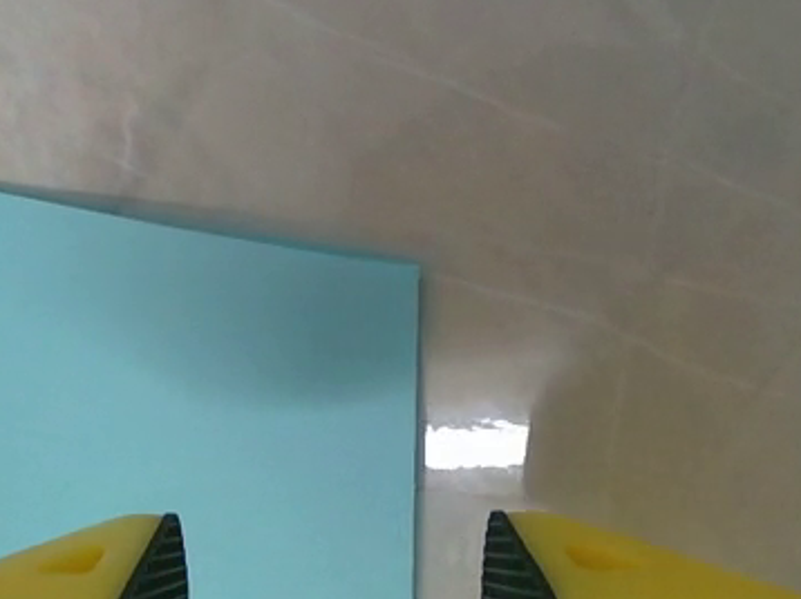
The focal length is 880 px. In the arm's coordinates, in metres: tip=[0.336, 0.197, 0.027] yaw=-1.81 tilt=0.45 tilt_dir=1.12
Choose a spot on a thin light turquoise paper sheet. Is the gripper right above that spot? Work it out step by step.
Thin light turquoise paper sheet: at (77, 367)
Spot straight below the gripper: (388, 471)
Error right in the image ≈ -0.047 m
Error up in the image ≈ 0.003 m
Image right, in the arm's axes = (cos(yaw), sin(yaw)) = (cos(-1.81), sin(-1.81)) = (-0.237, -0.972)
Image up, in the arm's axes = (-sin(yaw), cos(yaw)) = (0.972, -0.237)
Move = error right × image right + error up × image up = -0.047 × (-0.237, -0.972) + 0.003 × (0.972, -0.237) = (0.014, 0.045) m
Target = tip + move = (0.336, 0.197) + (0.014, 0.045) = (0.350, 0.242) m
Length of the move = √(0.014² + 0.045²) = 0.047 m
Lined up (within 0.02 m)? 0.047 ≥ 0.02, so no
